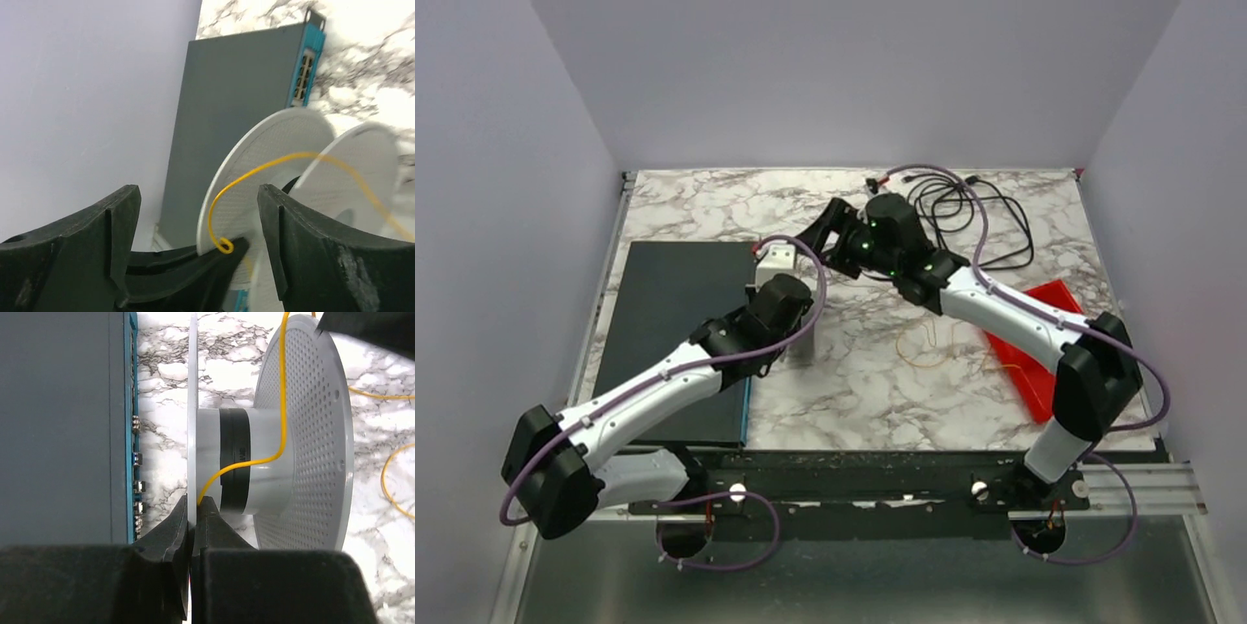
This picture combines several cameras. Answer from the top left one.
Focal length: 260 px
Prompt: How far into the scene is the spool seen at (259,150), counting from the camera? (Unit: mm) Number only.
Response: 205

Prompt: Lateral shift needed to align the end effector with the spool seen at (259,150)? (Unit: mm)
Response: 47 right

